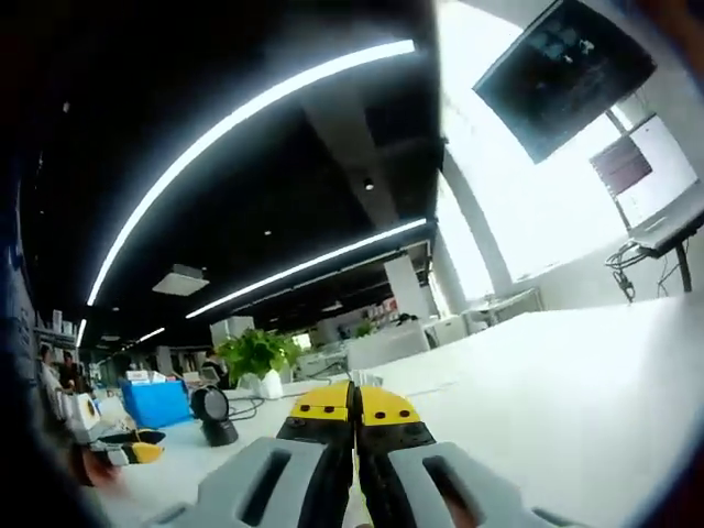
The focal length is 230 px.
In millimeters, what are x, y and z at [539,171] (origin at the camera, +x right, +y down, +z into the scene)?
(1045, -604, 1018)

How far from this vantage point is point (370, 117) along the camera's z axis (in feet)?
6.59

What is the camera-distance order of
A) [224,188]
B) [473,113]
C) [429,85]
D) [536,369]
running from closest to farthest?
[536,369] < [473,113] < [429,85] < [224,188]

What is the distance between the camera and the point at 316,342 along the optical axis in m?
5.07

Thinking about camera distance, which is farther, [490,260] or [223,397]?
[490,260]

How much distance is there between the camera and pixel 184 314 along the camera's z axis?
438.0 cm

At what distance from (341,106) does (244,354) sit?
7.063 ft

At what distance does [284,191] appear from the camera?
8.646ft

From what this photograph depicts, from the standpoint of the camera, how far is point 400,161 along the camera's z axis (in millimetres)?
2728

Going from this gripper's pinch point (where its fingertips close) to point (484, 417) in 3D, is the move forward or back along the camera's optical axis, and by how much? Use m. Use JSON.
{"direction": "forward", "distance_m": 0.119}

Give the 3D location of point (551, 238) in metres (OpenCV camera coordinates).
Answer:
(1.185, -0.213, 1.131)

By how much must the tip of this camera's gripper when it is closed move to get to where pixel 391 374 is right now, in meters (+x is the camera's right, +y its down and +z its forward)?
(0.080, 0.313, 0.648)

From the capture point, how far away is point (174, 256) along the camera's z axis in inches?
109.75

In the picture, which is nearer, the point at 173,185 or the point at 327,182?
the point at 173,185

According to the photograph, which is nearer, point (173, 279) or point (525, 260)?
point (525, 260)

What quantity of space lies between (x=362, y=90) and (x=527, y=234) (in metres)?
1.89

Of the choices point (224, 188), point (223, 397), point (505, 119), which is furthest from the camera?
point (224, 188)

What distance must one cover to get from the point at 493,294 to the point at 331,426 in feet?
9.26

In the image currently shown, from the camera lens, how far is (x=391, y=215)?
381.7 cm

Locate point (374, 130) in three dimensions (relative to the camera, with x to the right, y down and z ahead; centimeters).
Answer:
(9.6, -152.0, 218.6)

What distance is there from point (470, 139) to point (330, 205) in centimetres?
204.0

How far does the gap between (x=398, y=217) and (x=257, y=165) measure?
8.316 ft

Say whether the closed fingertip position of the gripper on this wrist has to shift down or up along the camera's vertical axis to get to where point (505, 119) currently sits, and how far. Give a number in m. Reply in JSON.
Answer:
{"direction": "up", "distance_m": 0.500}

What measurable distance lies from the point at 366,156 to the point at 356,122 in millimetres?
523

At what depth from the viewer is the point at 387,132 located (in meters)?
2.26

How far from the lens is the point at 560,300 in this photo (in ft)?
3.67

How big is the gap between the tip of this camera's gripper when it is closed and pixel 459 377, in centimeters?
44.3
